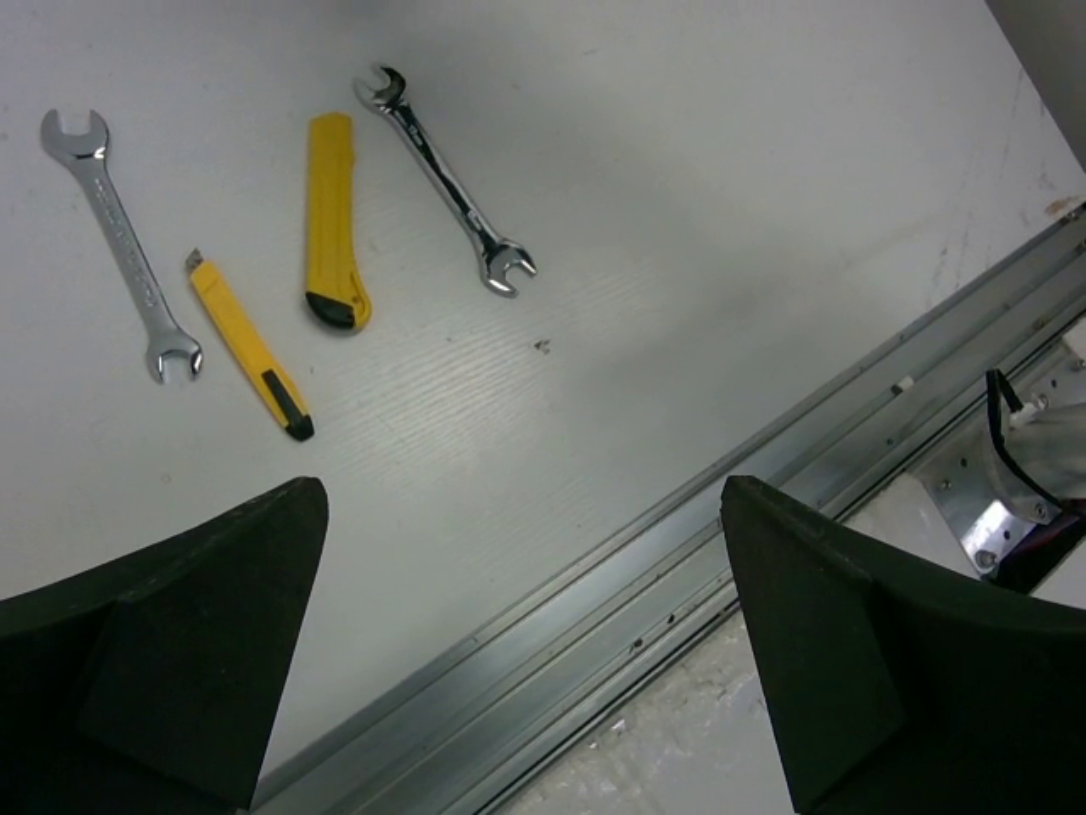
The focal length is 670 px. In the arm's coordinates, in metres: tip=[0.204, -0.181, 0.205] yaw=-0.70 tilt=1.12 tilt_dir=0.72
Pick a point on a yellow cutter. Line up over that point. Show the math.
Yellow cutter: at (231, 321)
Spot straight below the gripper: (414, 529)
Gap right in the picture ≈ -0.094 m
Gap up in the picture ≈ 0.100 m
Picture right, in the arm's axes = (cos(yaw), sin(yaw)) = (cos(-0.70), sin(-0.70)) = (0.765, -0.644)
Picture up, in the arm's axes = (-sin(yaw), cos(yaw)) = (0.644, 0.765)
Move = gap right × picture right + gap up × picture up = -0.094 × (0.765, -0.644) + 0.100 × (0.644, 0.765) = (-0.008, 0.137) m
New position = tip + move = (0.204, -0.181) + (-0.008, 0.137) = (0.196, -0.044) m
Distance to move = √((-0.008)² + 0.137²) = 0.137 m
Lined up before the move (within 0.02 m)? 0.137 ≥ 0.02, so no
